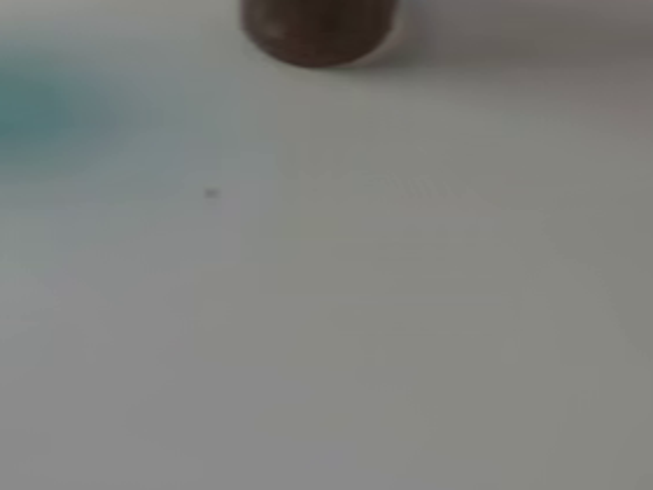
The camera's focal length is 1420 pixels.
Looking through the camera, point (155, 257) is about 46.4 cm away.
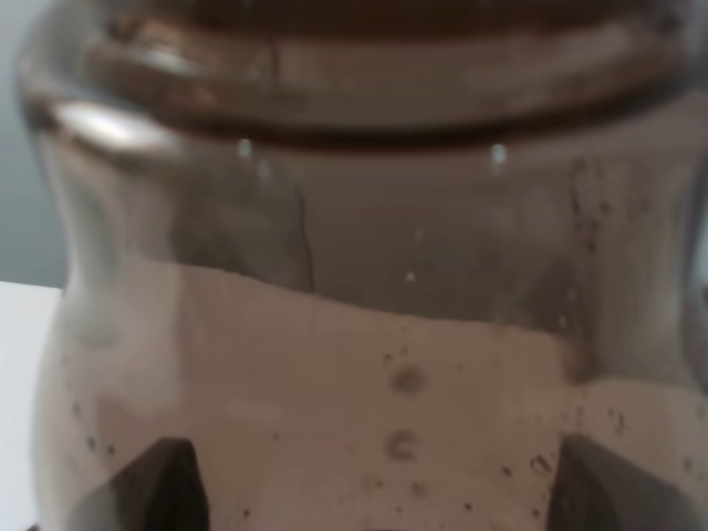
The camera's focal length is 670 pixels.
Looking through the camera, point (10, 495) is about 23.5 cm away.
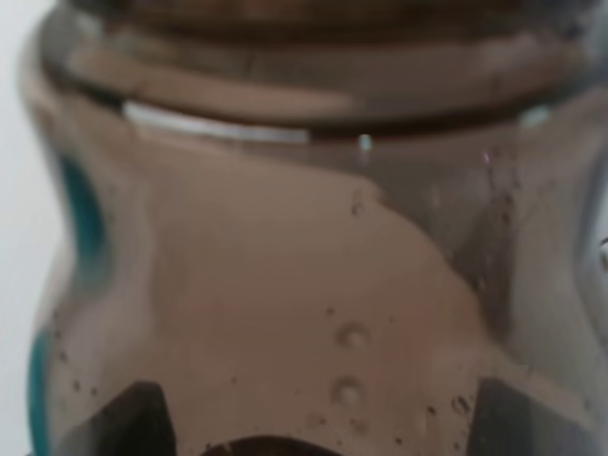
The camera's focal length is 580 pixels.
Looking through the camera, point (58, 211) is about 32.2 cm away.
